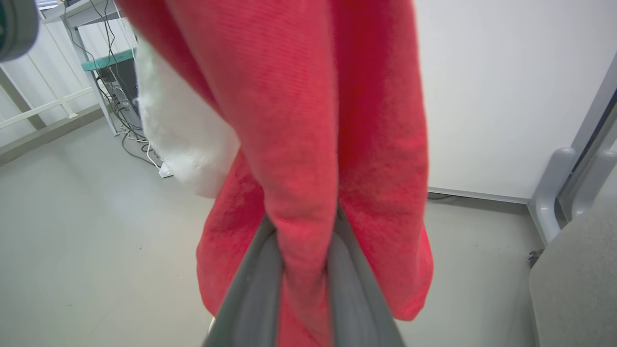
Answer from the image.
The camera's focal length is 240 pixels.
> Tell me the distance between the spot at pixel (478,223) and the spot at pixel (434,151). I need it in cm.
25.6
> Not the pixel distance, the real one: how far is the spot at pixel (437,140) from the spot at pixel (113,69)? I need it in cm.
171.7
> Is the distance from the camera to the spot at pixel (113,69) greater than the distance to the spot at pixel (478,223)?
yes
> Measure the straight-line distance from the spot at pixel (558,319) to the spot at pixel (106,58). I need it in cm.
195.7
